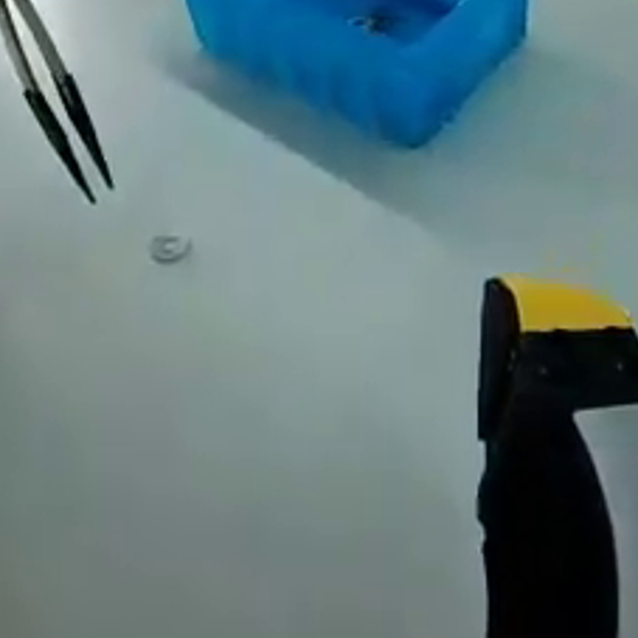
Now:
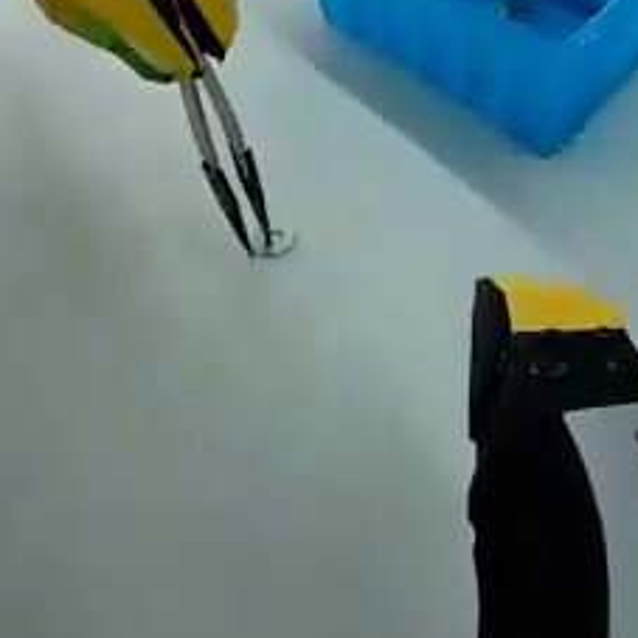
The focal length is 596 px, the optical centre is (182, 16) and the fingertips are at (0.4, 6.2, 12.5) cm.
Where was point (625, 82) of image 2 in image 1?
[485, 78]
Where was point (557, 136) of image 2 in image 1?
[422, 134]
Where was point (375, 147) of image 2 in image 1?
[256, 159]
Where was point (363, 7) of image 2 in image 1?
[235, 32]
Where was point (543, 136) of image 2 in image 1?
[409, 135]
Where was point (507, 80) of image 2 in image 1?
[370, 87]
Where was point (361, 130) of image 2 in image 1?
[242, 145]
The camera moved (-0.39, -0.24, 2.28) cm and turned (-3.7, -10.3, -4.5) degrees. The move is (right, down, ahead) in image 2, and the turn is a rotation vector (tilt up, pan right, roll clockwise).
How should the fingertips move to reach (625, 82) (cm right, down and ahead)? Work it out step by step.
Match in image 1: (485, 78)
Lens distortion: too large to triangulate
Depth by eye ~ 20.3 cm
Right of the camera ~ 19.0 cm
Down from the camera ~ 2.9 cm
From the fingertips = (right, down, depth) - fingertips = (19.0, 2.9, 20.3) - (0.4, 6.2, 12.5) = (18.6, -3.3, 7.8) cm
Between the fingers? no
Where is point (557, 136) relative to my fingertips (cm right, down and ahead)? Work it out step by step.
Match in image 1: (422, 134)
Lens distortion: too large to triangulate
Depth by eye ~ 18.2 cm
Right of the camera ~ 13.6 cm
Down from the camera ~ 4.3 cm
From the fingertips = (right, down, depth) - fingertips = (13.6, 4.3, 18.2) - (0.4, 6.2, 12.5) = (13.2, -1.9, 5.7) cm
Between the fingers? no
